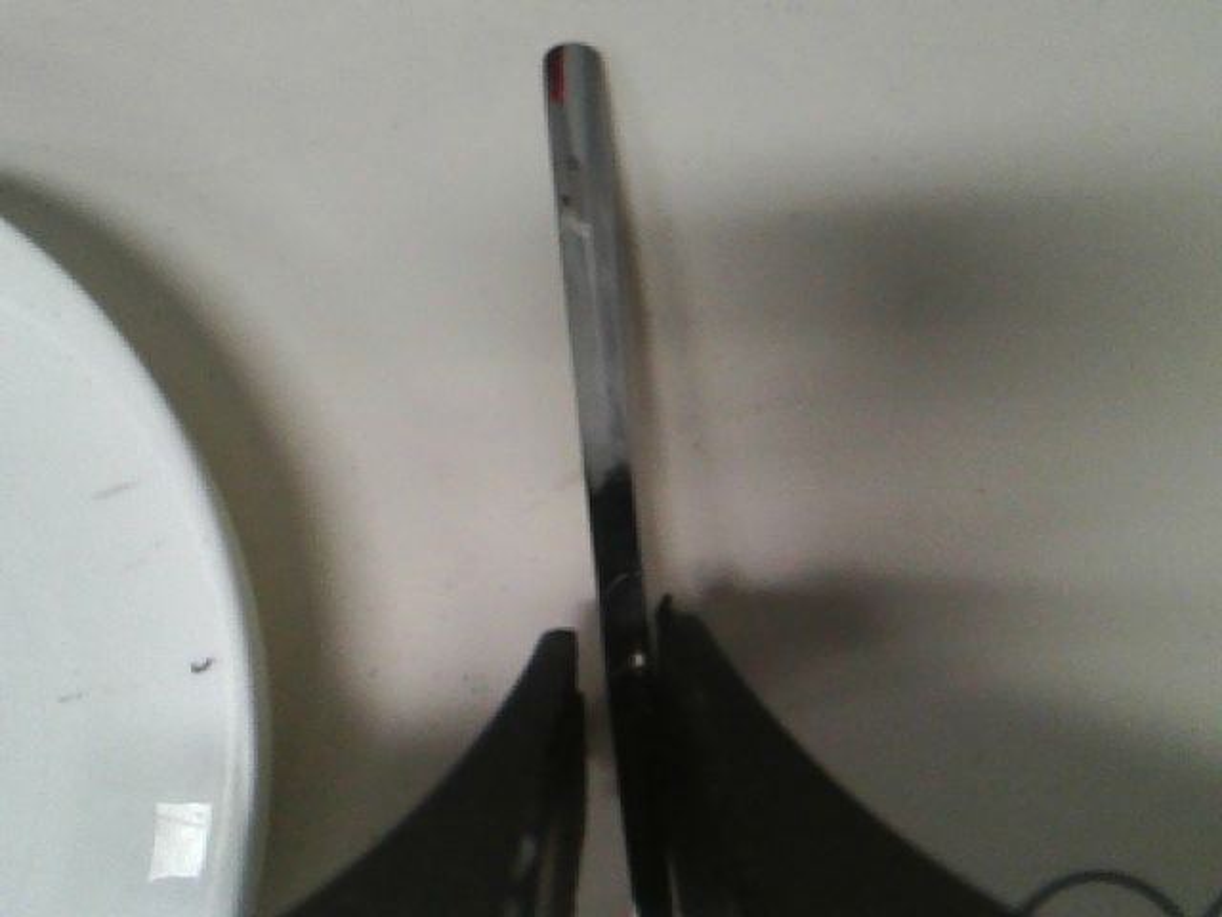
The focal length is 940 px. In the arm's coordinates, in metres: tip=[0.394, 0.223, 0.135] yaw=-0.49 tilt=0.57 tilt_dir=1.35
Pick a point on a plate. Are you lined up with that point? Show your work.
Plate: at (128, 698)
Going straight down, the gripper lands at: (638, 690)
Error right in the image ≈ -0.076 m
Error up in the image ≈ -0.001 m
Image right, in the arm's axes = (cos(yaw), sin(yaw)) = (cos(-0.49), sin(-0.49)) = (0.882, -0.471)
Image up, in the arm's axes = (-sin(yaw), cos(yaw)) = (0.471, 0.882)
Move = error right × image right + error up × image up = -0.076 × (0.882, -0.471) + (-0.001) × (0.471, 0.882) = (-0.068, 0.035) m
New position = tip + move = (0.394, 0.223) + (-0.068, 0.035) = (0.326, 0.258) m
Length of the move = √((-0.068)² + 0.035²) = 0.076 m
Lined up (within 0.02 m)? 0.076 ≥ 0.02, so no
